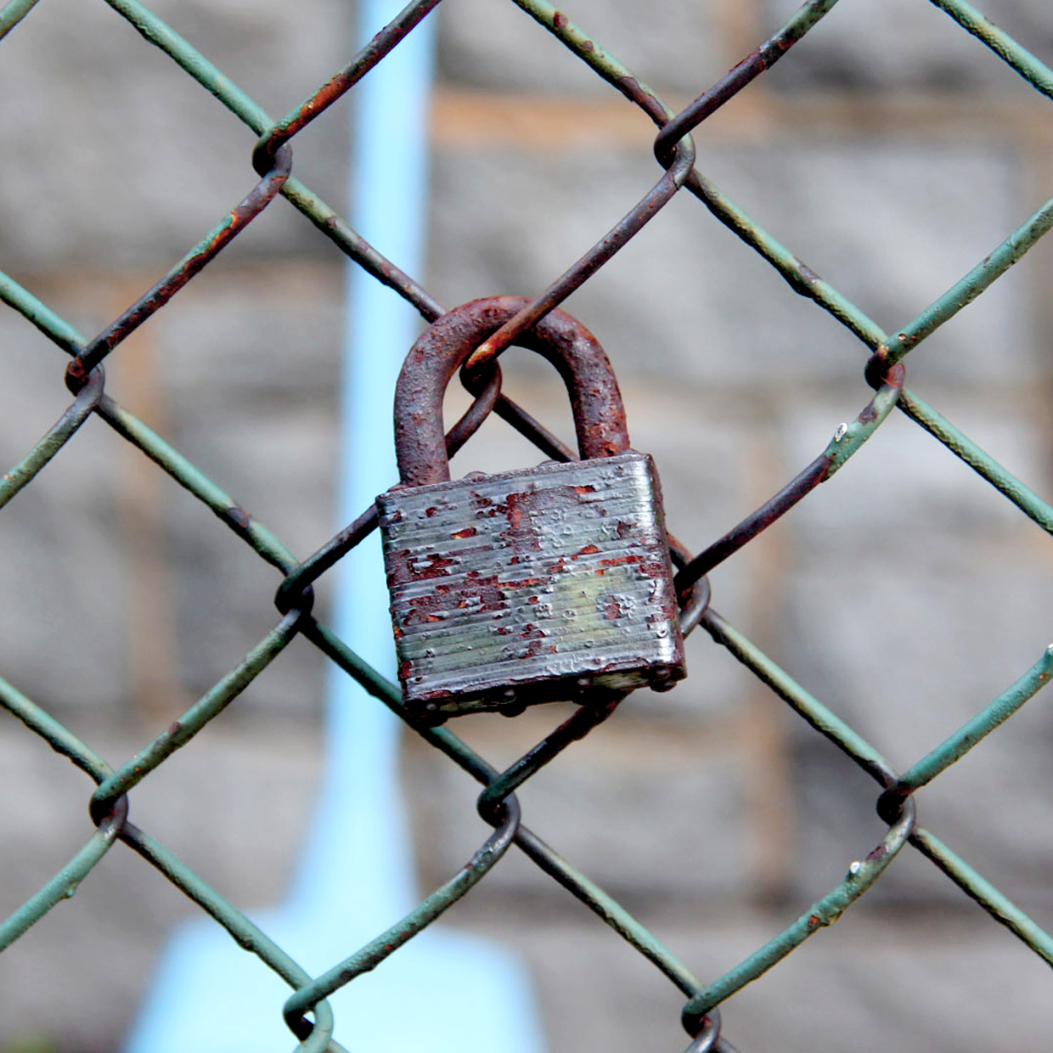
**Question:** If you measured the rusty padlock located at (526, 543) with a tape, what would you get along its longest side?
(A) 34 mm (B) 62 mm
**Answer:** B

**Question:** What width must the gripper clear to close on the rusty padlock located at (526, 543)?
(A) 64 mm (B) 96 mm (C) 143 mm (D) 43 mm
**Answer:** D

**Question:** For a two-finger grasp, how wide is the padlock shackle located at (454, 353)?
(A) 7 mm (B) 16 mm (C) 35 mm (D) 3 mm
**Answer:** C

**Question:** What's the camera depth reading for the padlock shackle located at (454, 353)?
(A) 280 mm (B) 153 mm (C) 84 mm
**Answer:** A

